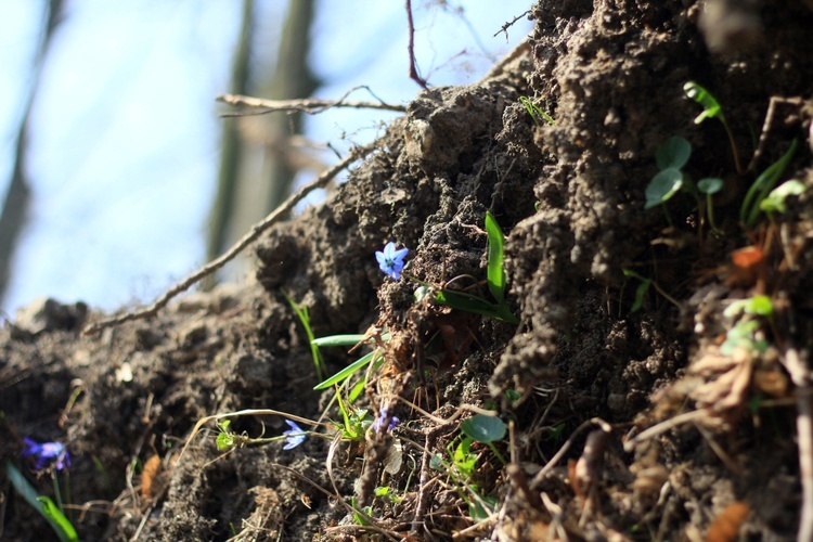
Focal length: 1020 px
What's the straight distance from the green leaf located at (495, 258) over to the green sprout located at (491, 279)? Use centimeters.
1.2 cm
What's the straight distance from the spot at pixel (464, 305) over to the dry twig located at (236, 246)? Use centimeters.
24.8 cm
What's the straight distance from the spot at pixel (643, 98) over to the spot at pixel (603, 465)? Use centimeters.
19.0 cm
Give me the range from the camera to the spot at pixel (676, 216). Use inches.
20.9 in
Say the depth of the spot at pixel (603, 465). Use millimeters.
512 mm
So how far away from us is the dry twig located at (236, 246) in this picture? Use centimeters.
76.4 cm
